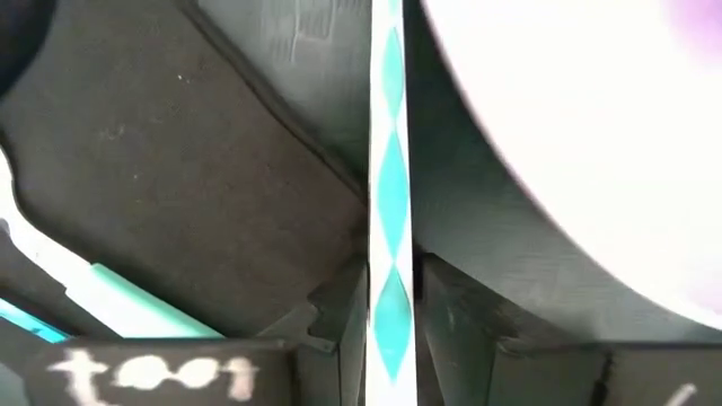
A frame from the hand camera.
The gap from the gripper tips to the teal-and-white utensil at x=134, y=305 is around 7.9 centimetres.
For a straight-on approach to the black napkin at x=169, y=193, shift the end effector 6.6 centimetres left and 2.3 centimetres up.
